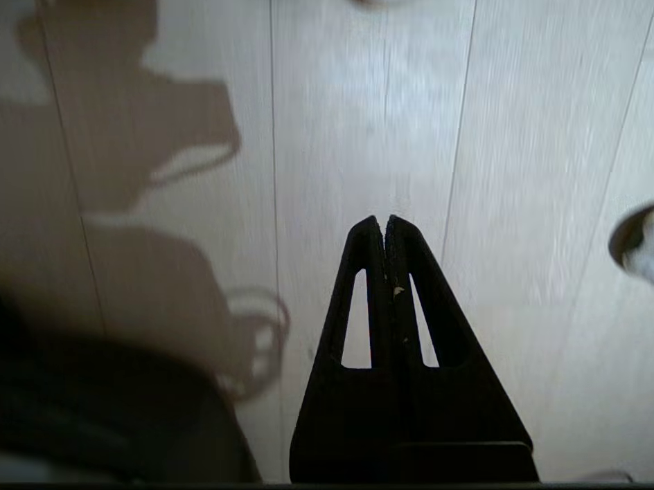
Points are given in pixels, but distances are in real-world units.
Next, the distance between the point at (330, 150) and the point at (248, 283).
18.7 centimeters.
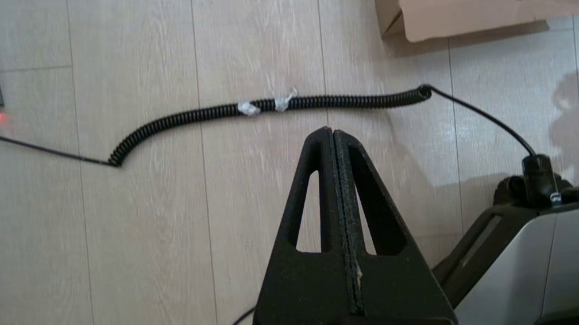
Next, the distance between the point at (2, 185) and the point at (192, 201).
32.1 centimeters.
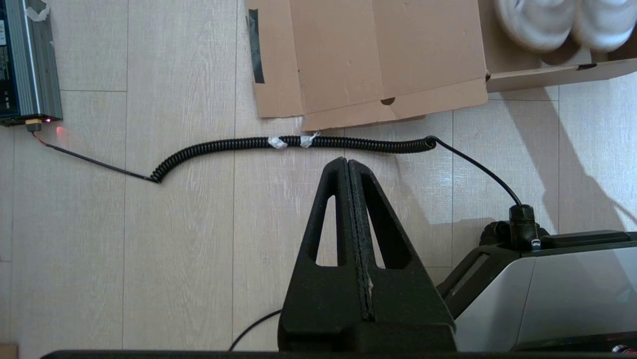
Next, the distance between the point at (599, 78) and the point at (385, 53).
40.2 centimeters.
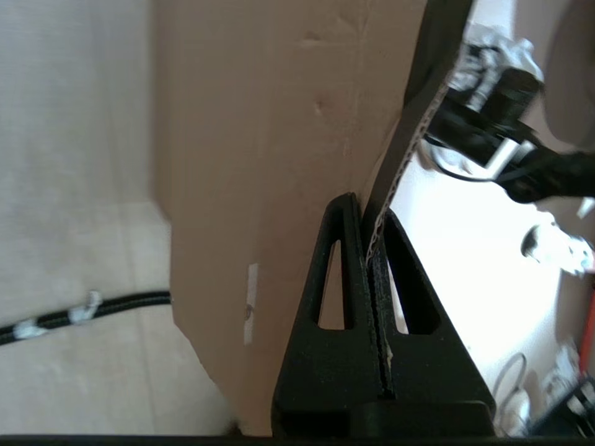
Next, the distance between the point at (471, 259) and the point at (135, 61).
92.7 centimeters.
